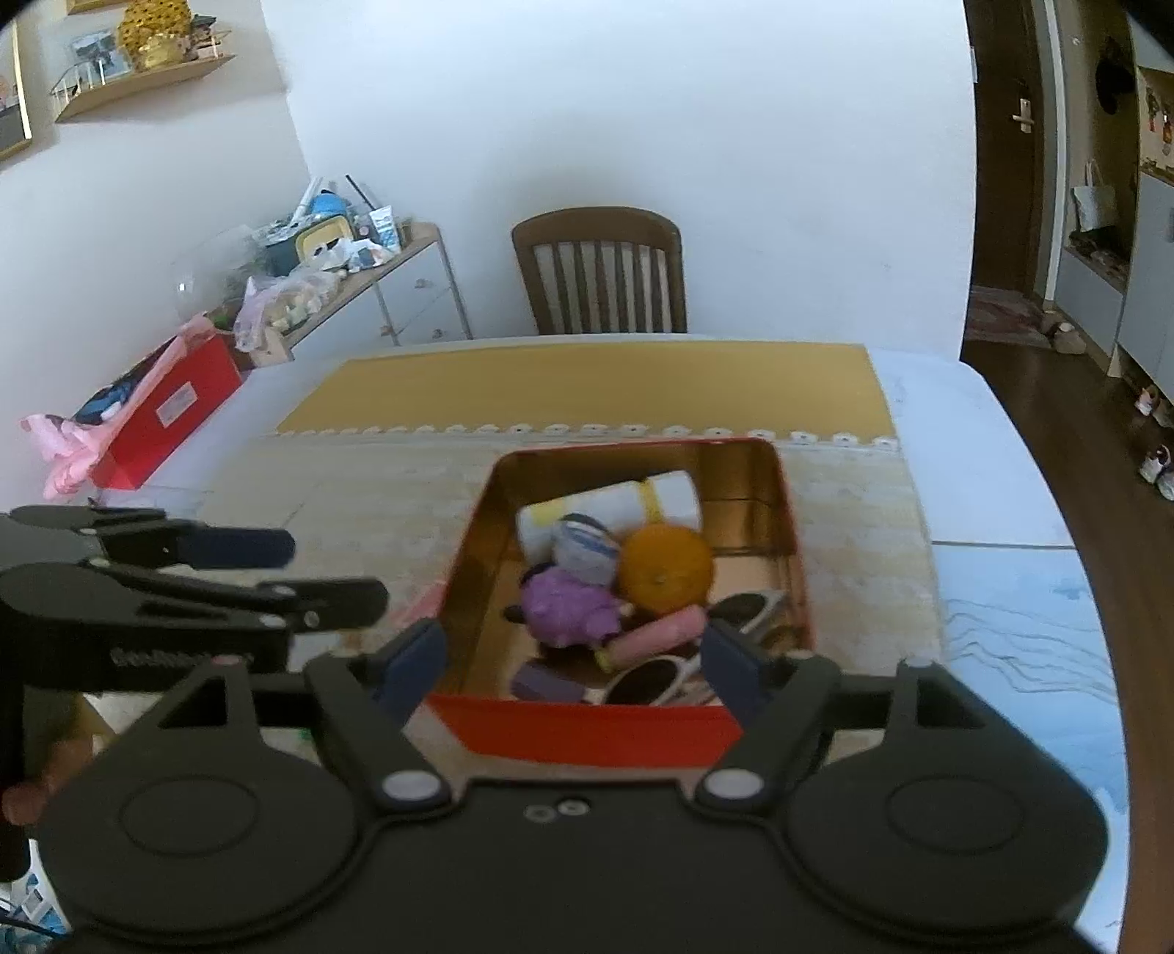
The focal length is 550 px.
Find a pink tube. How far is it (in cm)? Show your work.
Pixel: (657, 638)
Edges: (604, 658), (706, 618)
Span in pixels = sqrt((706 - 604)^2 + (658 - 618)^2) = 110 px
True span: about 5.6 cm
Depth = focal length * true span / span in pixels = 550 * 5.6 / 110 = 28.0 cm
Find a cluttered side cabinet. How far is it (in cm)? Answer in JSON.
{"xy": [346, 293], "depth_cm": 96.9}
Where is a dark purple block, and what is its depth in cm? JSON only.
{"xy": [547, 686], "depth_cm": 26.9}
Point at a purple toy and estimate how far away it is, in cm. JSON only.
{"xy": [569, 607], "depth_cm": 27.4}
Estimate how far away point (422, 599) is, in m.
0.351
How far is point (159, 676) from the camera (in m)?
0.096
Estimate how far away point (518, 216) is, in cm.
116.2
